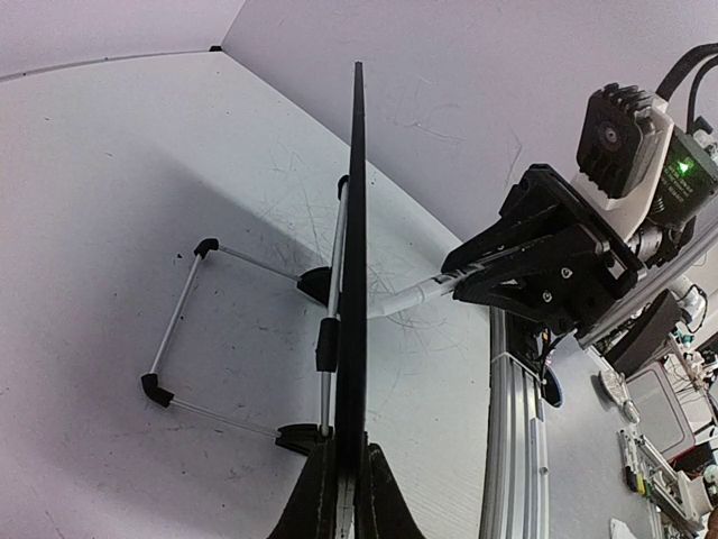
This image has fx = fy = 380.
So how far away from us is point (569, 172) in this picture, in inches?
about 24.7 inches
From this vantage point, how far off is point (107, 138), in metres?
about 0.342 metres
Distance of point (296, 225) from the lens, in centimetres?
about 44.4 centimetres
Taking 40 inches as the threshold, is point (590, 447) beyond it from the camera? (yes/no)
no
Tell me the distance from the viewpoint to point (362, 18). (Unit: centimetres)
about 62.6 centimetres
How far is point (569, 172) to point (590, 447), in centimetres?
about 49.9 centimetres
